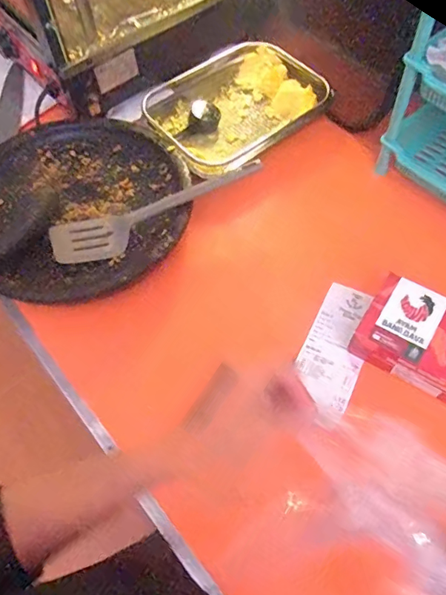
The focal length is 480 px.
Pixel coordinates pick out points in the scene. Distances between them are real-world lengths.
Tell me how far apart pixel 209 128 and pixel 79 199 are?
0.907 ft

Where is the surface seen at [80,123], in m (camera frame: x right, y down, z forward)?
(-0.247, -0.301, 0.828)

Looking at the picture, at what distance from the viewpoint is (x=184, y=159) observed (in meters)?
0.74

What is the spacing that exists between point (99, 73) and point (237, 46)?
26.5cm

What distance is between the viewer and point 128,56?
2.681 feet

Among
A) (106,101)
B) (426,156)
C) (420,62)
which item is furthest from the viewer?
(106,101)

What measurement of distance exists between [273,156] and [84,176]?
31.0cm

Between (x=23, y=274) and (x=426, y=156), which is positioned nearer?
(x=23, y=274)

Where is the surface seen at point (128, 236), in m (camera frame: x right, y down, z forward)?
(-0.136, -0.088, 0.686)

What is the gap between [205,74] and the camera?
2.898ft

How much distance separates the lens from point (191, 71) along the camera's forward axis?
0.88m

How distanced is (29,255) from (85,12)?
40.3 cm

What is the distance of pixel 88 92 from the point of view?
811 mm

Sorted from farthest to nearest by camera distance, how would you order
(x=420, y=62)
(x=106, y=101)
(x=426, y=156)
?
1. (x=106, y=101)
2. (x=426, y=156)
3. (x=420, y=62)

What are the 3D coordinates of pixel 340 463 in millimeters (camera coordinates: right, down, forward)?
(88, 124, 358)

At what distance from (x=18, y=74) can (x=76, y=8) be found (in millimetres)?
230

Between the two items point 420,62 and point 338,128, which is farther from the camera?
point 338,128

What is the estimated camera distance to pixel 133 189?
0.74 meters

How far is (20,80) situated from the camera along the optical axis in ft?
2.95

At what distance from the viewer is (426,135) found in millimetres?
752

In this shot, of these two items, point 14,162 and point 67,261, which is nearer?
point 67,261

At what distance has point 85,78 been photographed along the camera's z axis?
2.597 ft

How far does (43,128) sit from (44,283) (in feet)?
1.09
